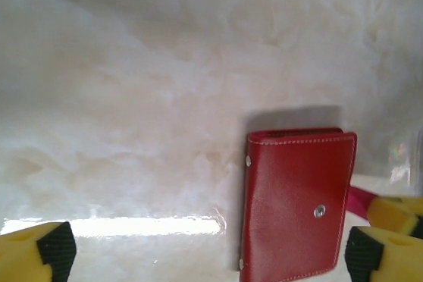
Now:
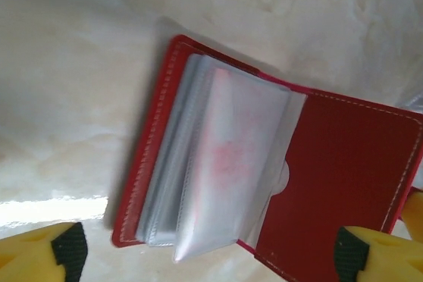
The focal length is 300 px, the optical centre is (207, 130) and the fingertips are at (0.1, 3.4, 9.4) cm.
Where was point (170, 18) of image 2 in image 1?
[182, 53]
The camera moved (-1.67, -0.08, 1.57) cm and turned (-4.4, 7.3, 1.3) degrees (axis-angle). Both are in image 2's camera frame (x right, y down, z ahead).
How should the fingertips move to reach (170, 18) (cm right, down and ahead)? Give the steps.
Match in image 1: (182, 53)
Lens distortion: small
Without the rotation = (182, 53) rotated by (4.4, -7.3, -1.3) degrees = (140, 27)
Disparity in x = 140 - 170 = -30 px
Pixels from centre = 140 - 207 = -67 px
Depth = (focal length × move right - pixels from centre × move ahead) / disparity = (300 × (-1.67) - (-67) × 1.57) / (-30) = (-501 - (-105.19)) / (-30) = -395.81 / (-30) = 13.2 cm
Right of the camera = (x - centre x) × depth / focal length = (170 - 207) × 13.2 / 300 = -1.6 cm
Down from the camera = (y - centre y) × depth / focal length = (18 - 130) × 13.2 / 300 = -4.9 cm
Offset = (right, down, depth) - fingertips = (-1.6, -4.9, 13.2) - (0.1, 3.4, 9.4) = (-1.7, -8.3, 3.8) cm
Would closing now pinch that exact spot? no
